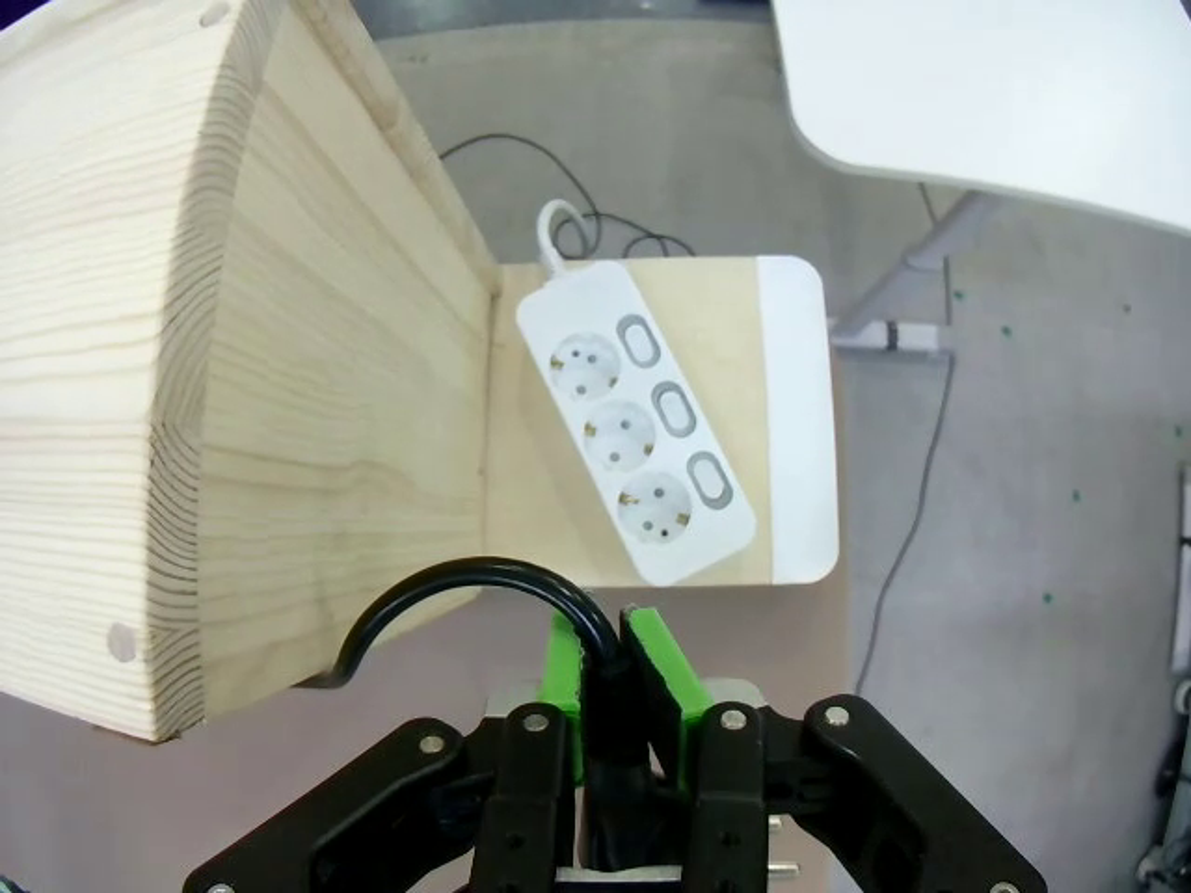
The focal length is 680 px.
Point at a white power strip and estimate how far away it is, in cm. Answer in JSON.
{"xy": [672, 493], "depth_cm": 34.4}
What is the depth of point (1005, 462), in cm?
127.0
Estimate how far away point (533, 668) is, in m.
0.431
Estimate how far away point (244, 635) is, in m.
0.138
